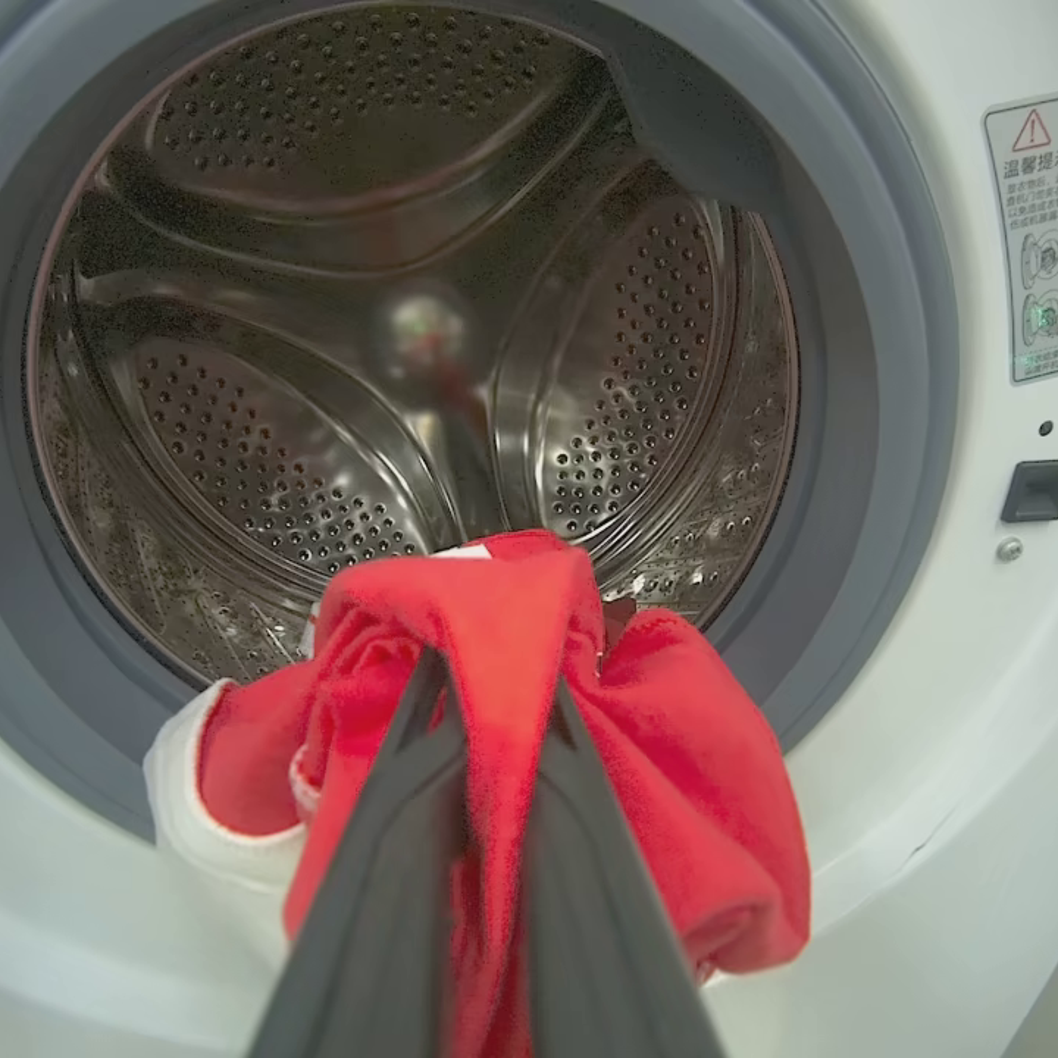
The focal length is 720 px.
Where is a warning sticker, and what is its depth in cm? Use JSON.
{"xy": [1027, 130], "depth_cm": 19.1}
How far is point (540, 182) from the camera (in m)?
0.49
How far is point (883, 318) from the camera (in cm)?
20.9
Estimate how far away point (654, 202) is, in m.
0.49
